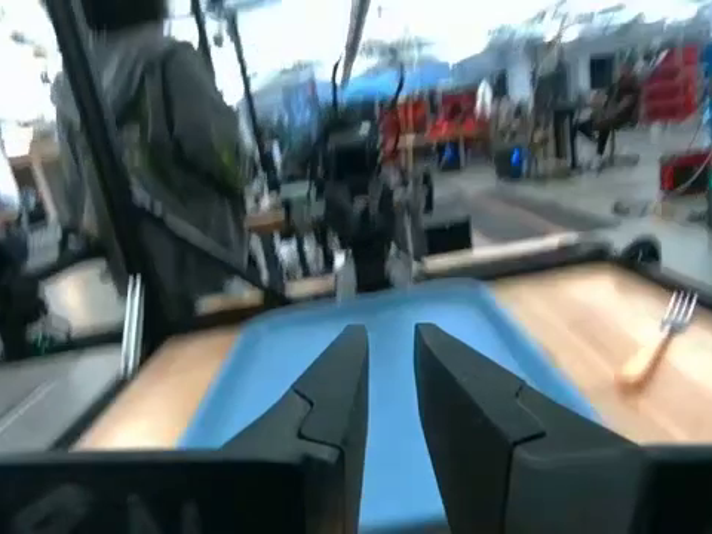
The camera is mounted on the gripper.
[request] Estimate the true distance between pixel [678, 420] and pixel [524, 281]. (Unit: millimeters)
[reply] The distance is about 345 mm.
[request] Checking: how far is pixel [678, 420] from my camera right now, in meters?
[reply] About 0.366 m from the camera.
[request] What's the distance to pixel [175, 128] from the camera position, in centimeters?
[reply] 92.8 cm.
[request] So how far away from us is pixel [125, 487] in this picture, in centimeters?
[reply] Around 3.3 cm.
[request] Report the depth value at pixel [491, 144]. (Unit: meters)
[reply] Maybe 4.769 m.
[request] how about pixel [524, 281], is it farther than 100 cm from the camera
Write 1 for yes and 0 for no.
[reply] 0
